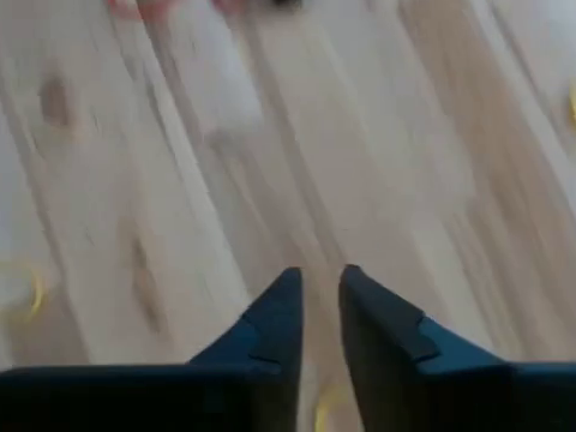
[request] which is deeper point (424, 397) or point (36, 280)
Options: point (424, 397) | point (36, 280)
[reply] point (36, 280)
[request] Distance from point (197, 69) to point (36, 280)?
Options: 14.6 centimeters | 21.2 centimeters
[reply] 14.6 centimeters
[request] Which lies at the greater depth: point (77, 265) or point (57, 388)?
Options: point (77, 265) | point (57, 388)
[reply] point (77, 265)
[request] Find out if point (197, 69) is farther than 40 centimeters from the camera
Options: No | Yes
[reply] No
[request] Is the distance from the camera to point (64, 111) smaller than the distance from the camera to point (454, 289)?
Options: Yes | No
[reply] No
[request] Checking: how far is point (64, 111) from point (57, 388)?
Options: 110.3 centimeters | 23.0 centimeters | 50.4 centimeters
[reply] 23.0 centimeters
